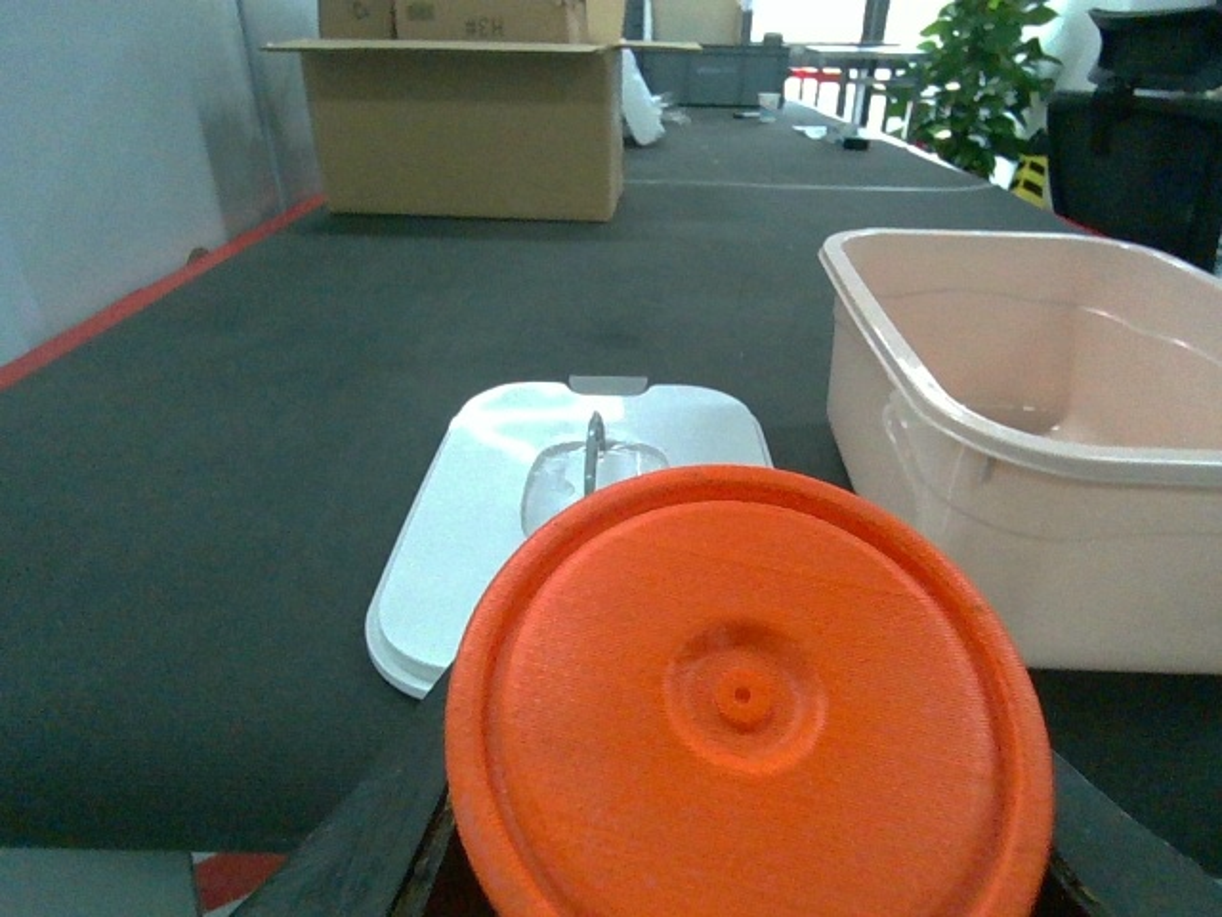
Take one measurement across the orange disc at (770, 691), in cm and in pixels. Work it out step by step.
Physical size ≈ 4.9 cm
Endpoints: (451, 691), (1032, 691)
Size in the image = 1032 − 451 = 581 px
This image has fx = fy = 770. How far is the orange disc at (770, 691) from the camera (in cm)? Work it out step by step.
Depth = focal length × physical size / size in the image = 770 × 4.9 / 581 = 6.5 cm
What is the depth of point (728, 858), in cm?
5.9
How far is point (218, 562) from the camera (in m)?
0.458
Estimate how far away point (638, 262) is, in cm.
102.1
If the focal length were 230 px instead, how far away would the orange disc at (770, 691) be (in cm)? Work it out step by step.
Depth = focal length × physical size / size in the image = 230 × 4.9 / 581 = 1.9 cm
